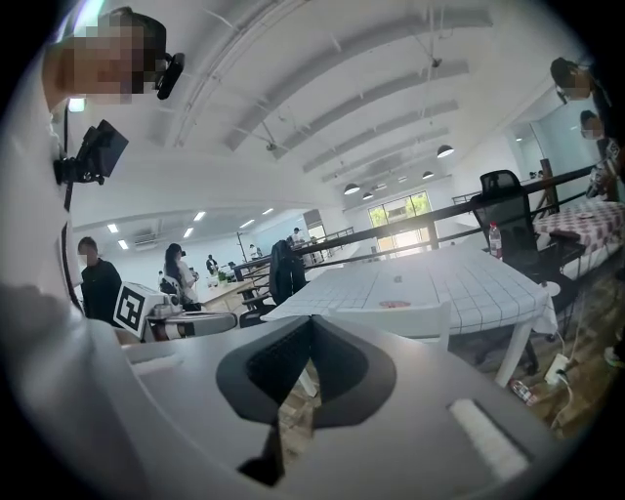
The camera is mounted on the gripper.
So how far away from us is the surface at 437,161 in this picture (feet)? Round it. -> 13
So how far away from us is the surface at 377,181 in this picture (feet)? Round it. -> 18
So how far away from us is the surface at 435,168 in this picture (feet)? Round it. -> 14
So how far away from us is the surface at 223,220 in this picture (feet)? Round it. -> 15
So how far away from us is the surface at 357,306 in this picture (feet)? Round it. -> 2
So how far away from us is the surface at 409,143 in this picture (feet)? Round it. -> 12
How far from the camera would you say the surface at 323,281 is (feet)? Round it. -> 4
